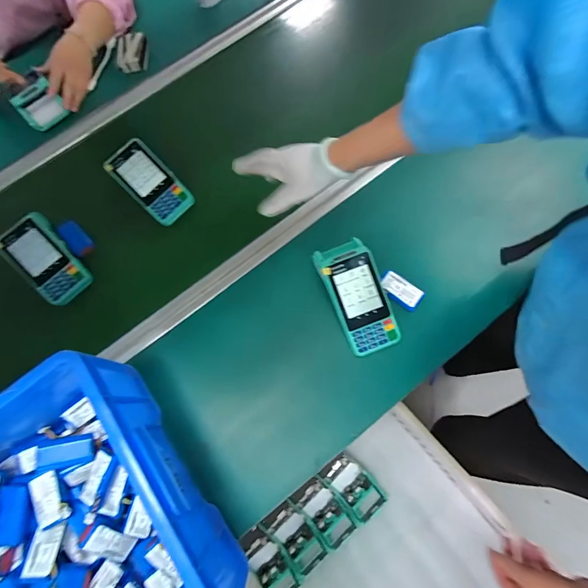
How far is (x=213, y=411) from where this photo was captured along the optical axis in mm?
514

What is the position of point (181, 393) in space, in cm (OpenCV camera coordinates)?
(-17.0, 15.0, 52.1)

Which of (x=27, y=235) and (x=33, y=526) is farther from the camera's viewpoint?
(x=27, y=235)

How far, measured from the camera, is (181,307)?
0.563 meters

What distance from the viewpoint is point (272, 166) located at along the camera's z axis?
1.483 ft

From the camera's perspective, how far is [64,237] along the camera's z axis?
1.957 ft

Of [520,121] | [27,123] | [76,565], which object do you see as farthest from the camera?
[27,123]

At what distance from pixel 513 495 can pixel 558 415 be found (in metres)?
0.597

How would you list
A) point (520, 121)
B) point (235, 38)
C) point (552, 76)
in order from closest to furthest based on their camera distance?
1. point (552, 76)
2. point (520, 121)
3. point (235, 38)

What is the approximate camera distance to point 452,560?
692 mm

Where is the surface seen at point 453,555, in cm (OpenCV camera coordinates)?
(30.8, 50.7, 69.4)

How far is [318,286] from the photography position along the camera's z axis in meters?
0.569

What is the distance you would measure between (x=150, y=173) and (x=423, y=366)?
0.554 m

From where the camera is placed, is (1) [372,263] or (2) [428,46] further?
(1) [372,263]

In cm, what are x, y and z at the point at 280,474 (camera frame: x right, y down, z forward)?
(-2.0, 25.1, 48.9)

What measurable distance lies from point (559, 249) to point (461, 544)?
62.5 centimetres

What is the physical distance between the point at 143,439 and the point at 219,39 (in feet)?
2.603

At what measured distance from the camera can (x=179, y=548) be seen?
34.0 cm

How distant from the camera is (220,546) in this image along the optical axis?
43.6cm

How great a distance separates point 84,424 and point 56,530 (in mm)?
132

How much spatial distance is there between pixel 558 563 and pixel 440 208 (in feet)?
2.481

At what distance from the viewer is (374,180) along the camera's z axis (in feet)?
1.803

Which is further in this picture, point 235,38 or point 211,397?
point 235,38
